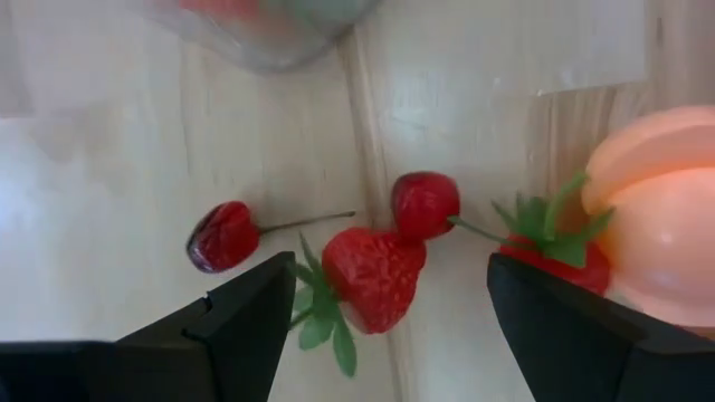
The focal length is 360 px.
**Question:** If you index the photo as a matrix with rows counted from the top, does the strawberry at <374, 277> sit in an earlier row than the peach?
(A) no
(B) yes
**Answer:** A

**Question:** As the camera sees it, on which side, right or left, is the peach free to be touched without a sideways swipe also catching the strawberry at <374, 277>?
(A) left
(B) right
**Answer:** B

**Question:** If you trim the photo inward from its left edge, which gets cut off first, the peach or the dark cherry at <225, 236>?
(A) the peach
(B) the dark cherry
**Answer:** B

**Question:** If the dark cherry at <225, 236> were dragged vertically to the bottom of the photo, would the bottom-right quarter contain it?
(A) yes
(B) no
**Answer:** B

**Question:** Suppose you tipped the photo onto its side so its top edge faced right. Which of the strawberry at <374, 277> or the peach would sit nearer the right edge?
(A) the peach
(B) the strawberry
**Answer:** A

